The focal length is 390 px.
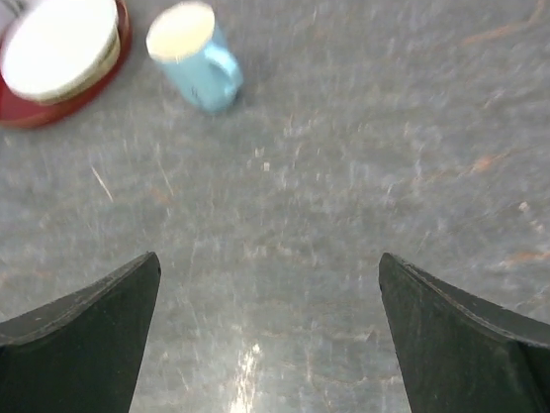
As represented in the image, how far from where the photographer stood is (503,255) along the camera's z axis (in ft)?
1.15

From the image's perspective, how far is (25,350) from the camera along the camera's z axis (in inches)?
2.71

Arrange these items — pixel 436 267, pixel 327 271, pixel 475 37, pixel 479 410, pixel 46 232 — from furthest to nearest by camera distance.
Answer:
pixel 46 232
pixel 475 37
pixel 327 271
pixel 436 267
pixel 479 410

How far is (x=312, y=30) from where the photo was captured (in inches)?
20.96

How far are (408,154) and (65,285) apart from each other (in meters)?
0.43

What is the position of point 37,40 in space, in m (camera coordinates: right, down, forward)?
(-0.385, -0.269, 0.619)

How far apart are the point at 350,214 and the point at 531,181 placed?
0.17m

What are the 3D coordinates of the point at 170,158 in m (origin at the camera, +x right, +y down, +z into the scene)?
(-0.136, -0.062, 0.504)

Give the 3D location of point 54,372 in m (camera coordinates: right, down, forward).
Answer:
(-0.045, 0.034, 0.078)

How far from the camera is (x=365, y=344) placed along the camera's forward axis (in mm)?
350

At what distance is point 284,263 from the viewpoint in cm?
40.3

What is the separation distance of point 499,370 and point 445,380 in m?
0.02

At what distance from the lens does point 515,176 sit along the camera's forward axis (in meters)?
0.38

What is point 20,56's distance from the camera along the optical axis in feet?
1.97

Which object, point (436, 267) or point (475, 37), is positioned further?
point (475, 37)

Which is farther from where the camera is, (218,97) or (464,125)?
(218,97)

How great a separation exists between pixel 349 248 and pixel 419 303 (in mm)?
287

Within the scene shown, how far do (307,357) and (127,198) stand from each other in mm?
300

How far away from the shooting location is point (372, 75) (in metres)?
0.47

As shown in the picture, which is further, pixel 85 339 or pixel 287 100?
pixel 287 100

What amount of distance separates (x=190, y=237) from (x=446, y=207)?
277mm

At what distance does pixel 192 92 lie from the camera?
46.8cm

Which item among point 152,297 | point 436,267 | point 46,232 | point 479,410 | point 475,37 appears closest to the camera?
point 479,410
